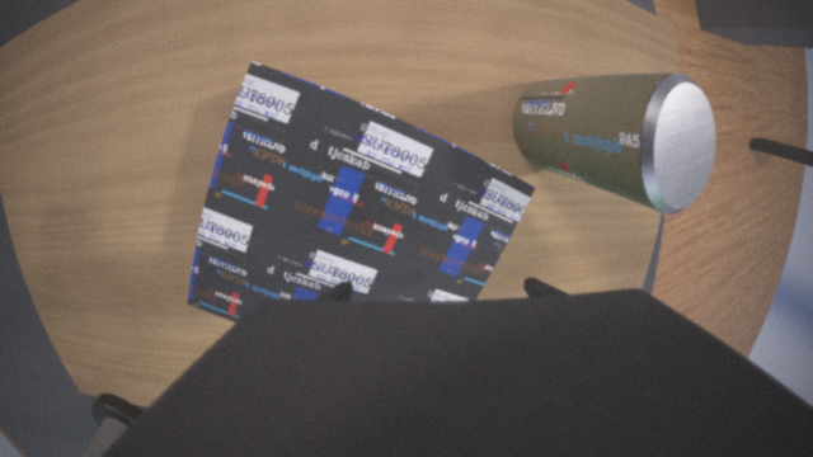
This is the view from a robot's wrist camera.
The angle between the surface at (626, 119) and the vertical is 0°.
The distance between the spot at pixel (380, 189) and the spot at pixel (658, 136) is 12.8 cm.
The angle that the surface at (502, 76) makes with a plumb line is 90°.
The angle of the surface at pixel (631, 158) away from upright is 0°.
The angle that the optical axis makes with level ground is 68°.
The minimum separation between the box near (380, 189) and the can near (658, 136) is 2.2 cm.
